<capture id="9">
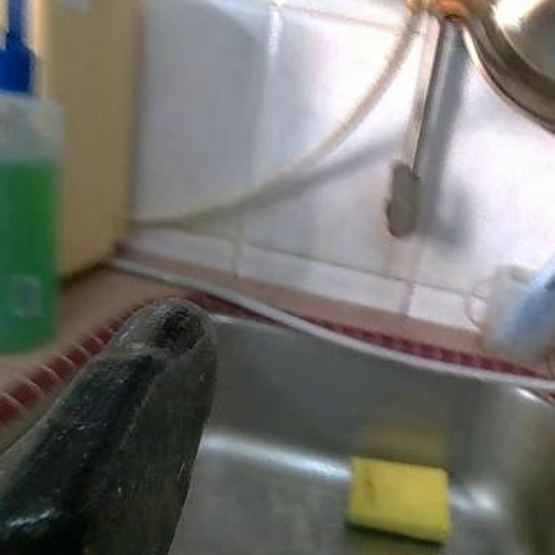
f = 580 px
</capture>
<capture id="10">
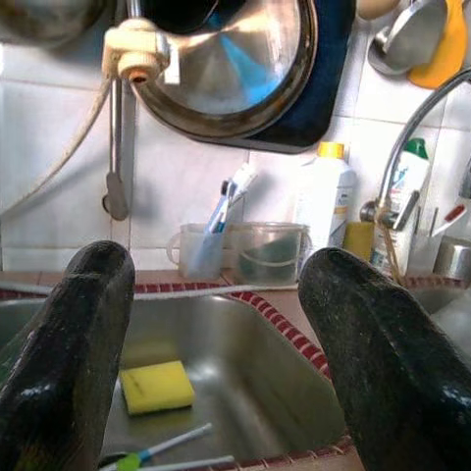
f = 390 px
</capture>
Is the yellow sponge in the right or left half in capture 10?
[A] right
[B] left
[B] left
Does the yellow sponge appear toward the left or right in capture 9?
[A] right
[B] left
[A] right
